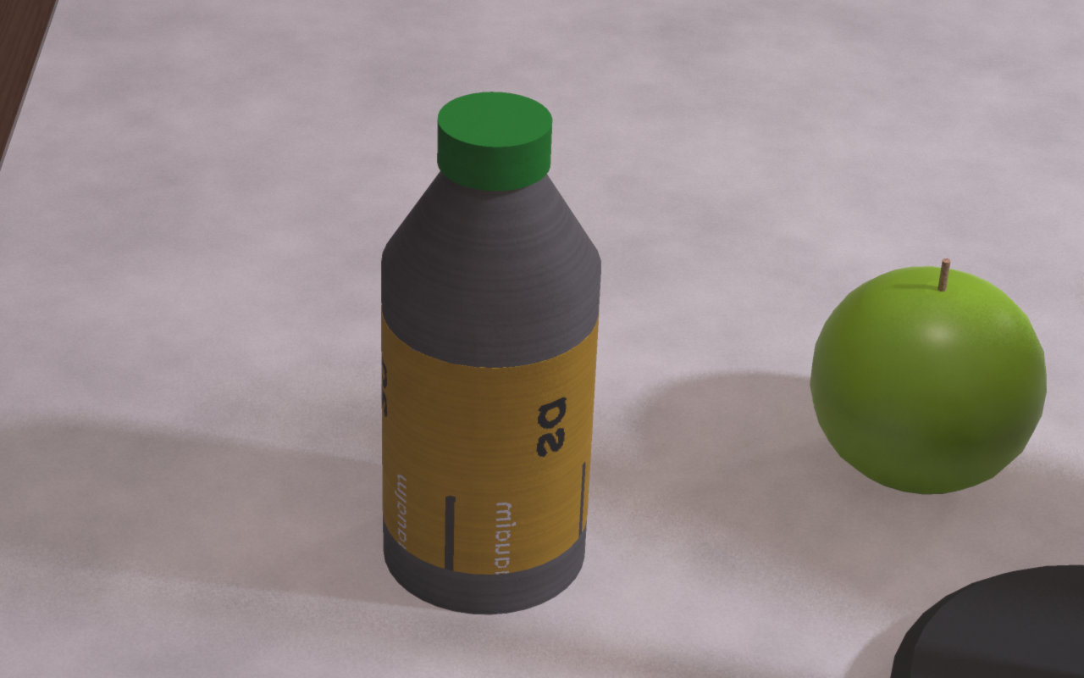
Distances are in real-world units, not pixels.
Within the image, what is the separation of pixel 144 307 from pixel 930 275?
0.880ft

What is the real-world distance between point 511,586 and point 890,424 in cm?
12.2

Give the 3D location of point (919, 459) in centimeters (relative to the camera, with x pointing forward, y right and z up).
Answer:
(66.1, 11.1, -3.6)

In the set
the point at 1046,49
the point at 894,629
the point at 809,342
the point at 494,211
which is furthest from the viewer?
the point at 1046,49

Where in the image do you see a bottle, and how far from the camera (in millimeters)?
[488, 369], 592 millimeters

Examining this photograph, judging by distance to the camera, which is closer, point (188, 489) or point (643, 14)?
point (188, 489)

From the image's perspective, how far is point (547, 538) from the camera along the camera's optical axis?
2.073ft

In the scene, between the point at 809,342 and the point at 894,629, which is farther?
the point at 809,342

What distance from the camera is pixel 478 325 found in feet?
1.917

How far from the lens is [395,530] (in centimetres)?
64.1

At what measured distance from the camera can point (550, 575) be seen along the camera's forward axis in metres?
0.641

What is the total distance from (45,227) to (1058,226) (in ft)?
1.216

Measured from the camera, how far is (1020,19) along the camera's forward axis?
0.975 meters

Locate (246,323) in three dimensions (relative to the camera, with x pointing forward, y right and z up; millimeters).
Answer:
(759, -100, 5)

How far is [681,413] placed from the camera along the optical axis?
2.377 feet

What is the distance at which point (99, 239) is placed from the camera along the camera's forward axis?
80.0 centimetres

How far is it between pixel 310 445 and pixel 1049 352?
9.97 inches

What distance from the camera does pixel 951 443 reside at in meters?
0.657
